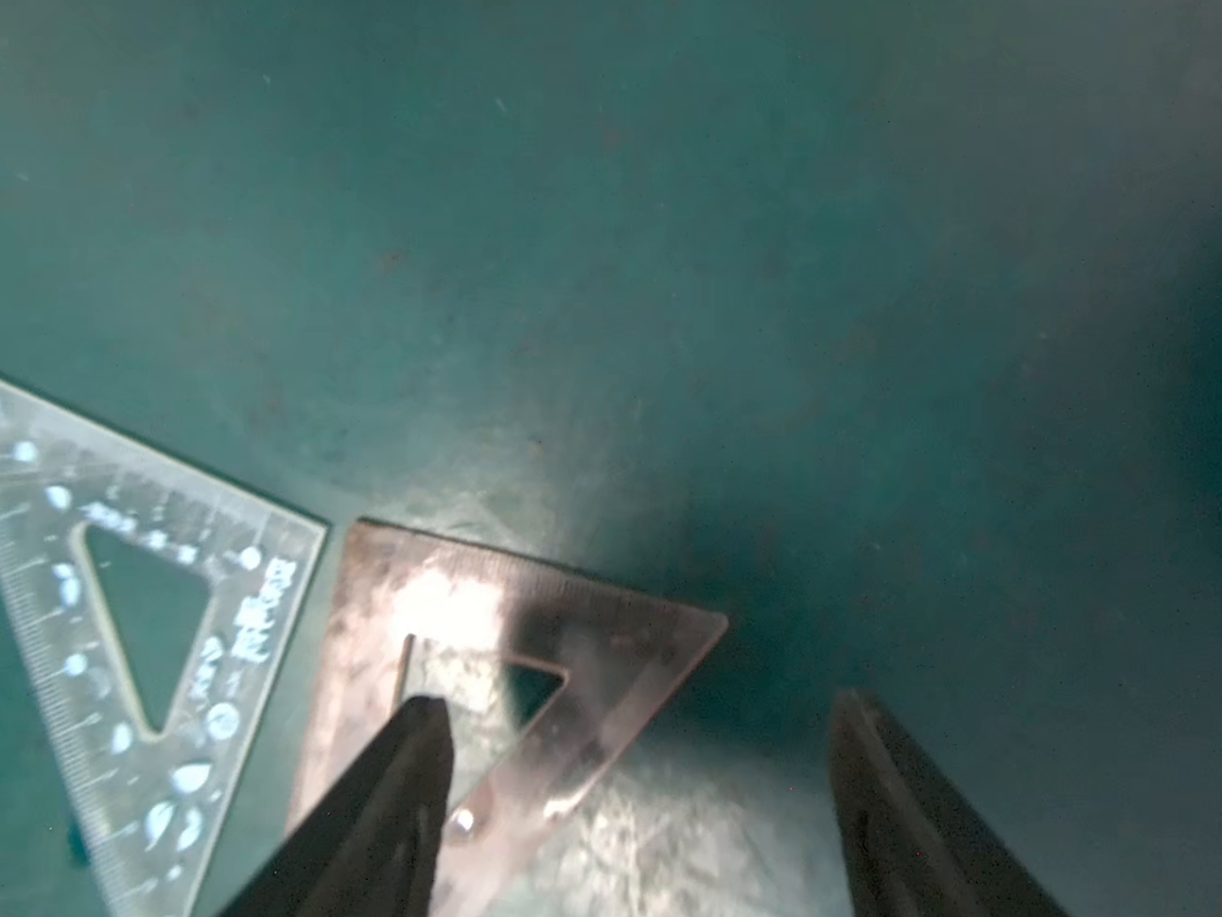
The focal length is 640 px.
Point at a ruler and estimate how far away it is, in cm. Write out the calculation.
Position in the image: (58, 476)
Endpoints: (24, 662), (314, 565)
Size in the image = √((314 - 24)² + (662 - 565)²) = 306 px
Actual size ≈ 6.5 cm
Depth = focal length · actual size / size in the image = 640 · 6.5 / 306 = 13.6 cm
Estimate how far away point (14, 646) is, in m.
0.13
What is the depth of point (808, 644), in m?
0.12
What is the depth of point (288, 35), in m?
0.13
